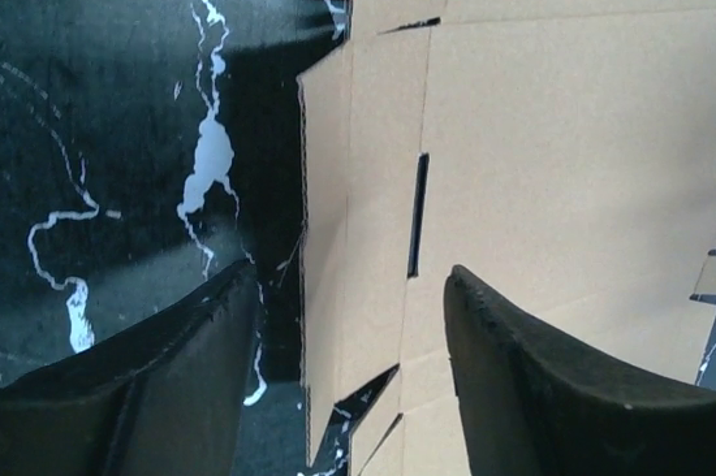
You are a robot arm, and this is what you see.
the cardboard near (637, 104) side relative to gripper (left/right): right
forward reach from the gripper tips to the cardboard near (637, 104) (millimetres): 93
